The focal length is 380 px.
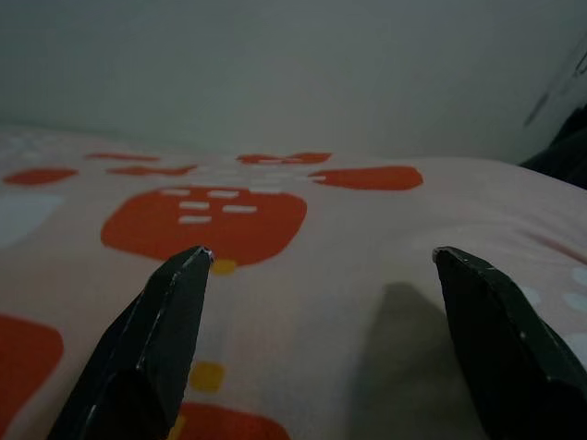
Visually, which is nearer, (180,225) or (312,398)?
(312,398)

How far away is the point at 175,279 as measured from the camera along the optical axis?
83 mm

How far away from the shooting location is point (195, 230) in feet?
0.52

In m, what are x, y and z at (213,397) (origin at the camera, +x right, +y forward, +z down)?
(-0.020, 0.094, 0.044)

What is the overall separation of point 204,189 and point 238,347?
0.13m

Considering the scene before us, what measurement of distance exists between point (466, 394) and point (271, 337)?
5.1cm

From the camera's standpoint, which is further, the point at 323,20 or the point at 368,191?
the point at 323,20

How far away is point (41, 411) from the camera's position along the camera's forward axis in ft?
0.31

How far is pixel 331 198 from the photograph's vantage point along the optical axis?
0.18m

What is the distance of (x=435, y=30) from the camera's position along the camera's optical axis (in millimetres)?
803

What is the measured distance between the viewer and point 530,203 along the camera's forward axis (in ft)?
0.59

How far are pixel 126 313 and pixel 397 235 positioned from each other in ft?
0.34

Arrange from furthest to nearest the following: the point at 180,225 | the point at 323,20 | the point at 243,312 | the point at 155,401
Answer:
the point at 323,20 → the point at 180,225 → the point at 243,312 → the point at 155,401

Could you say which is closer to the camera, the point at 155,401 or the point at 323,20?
the point at 155,401

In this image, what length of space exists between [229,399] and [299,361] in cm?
2.0

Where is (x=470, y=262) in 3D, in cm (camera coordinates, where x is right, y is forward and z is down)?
(4.3, 9.1, 1.0)

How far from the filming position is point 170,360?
77 mm

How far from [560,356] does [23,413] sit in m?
0.12

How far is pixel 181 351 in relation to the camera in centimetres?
8.2

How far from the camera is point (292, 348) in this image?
0.339ft

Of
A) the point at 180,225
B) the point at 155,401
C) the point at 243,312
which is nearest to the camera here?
the point at 155,401

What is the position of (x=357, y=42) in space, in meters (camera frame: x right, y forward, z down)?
(0.136, 0.804, -0.379)

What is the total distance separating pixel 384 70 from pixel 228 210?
2.472 feet
